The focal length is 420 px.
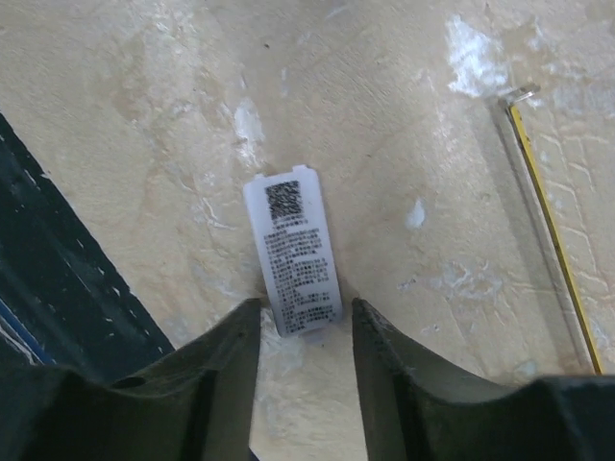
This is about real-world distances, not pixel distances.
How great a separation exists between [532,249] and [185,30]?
12.7 centimetres

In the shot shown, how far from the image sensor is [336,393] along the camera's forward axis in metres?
0.169

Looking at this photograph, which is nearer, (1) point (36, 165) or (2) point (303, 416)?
(1) point (36, 165)

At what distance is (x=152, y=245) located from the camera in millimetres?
152

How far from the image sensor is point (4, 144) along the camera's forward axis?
145mm

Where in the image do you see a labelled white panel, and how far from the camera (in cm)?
(295, 252), 14.5 cm

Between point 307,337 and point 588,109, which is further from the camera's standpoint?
point 307,337

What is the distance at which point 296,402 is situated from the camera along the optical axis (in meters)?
0.174

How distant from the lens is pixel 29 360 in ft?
0.595

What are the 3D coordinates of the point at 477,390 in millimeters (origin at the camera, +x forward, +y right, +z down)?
(65, 27, 25)

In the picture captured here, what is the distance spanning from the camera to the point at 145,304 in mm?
164

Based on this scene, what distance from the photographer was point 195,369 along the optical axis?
8.1 cm

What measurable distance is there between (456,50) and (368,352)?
0.086 metres

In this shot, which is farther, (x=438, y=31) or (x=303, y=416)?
(x=303, y=416)

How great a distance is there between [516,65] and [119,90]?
0.118 m

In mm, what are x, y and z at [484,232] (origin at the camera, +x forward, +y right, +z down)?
(135, 58, 1)

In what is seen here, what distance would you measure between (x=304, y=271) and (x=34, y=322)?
0.392ft

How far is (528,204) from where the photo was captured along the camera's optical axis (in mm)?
130
